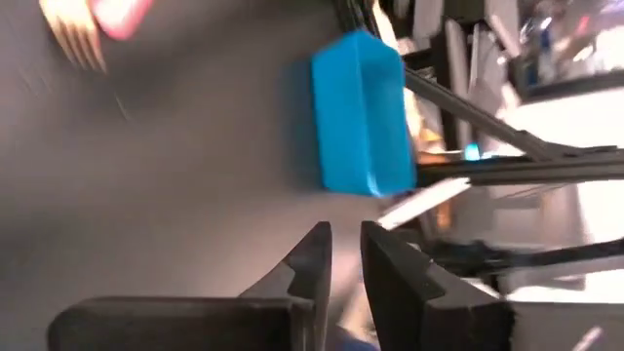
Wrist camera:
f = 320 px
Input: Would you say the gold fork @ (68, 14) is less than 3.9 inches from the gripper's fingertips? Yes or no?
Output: no
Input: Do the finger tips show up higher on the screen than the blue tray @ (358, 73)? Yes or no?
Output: no
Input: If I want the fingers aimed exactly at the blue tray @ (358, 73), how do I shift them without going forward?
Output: right: 1.3 inches; up: 1.8 inches
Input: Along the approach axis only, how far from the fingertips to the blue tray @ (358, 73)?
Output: 9.8 inches
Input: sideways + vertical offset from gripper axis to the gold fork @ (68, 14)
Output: left: 6.0 inches; up: 3.3 inches
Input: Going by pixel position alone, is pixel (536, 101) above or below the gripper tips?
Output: above
